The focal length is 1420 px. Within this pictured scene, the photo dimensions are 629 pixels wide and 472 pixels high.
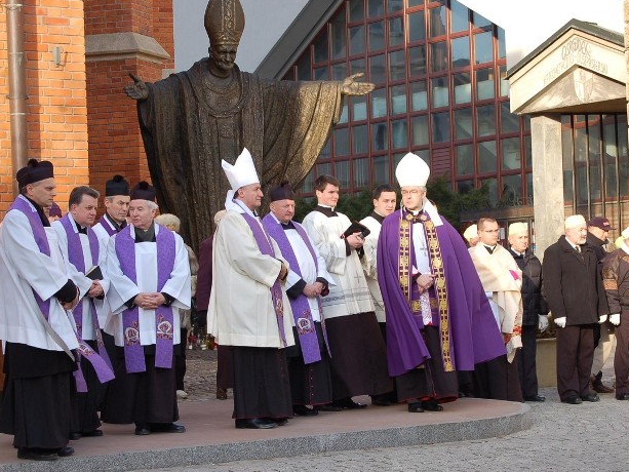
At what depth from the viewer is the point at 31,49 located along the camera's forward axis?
1484 centimetres

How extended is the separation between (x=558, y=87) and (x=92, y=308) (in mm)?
18614

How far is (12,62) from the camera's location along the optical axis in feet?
46.8

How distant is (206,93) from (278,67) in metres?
30.9

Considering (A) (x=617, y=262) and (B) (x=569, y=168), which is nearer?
(A) (x=617, y=262)

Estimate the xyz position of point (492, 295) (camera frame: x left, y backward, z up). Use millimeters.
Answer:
(-1629, -13027, -542)

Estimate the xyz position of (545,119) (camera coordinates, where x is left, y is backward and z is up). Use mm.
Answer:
(-4714, -29024, 2378)

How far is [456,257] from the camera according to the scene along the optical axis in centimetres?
1168

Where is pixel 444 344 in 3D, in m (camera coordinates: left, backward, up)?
(-1.05, -11.43, -0.87)

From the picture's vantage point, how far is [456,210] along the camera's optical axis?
36.3 m

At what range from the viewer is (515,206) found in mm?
36008

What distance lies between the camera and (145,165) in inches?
722

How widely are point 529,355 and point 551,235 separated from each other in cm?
1591

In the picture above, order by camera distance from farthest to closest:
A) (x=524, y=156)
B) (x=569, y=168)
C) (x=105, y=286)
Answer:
(x=524, y=156) > (x=569, y=168) > (x=105, y=286)

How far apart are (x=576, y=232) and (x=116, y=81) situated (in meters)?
7.57

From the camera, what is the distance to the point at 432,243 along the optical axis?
459 inches

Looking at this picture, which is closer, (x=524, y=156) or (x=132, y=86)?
(x=132, y=86)

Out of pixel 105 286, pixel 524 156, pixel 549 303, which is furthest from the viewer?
pixel 524 156

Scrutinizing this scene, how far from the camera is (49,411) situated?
9.14m

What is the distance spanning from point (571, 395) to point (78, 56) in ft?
20.6

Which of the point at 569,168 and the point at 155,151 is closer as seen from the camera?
the point at 155,151

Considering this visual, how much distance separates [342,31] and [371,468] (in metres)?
35.2

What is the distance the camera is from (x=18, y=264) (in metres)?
9.25
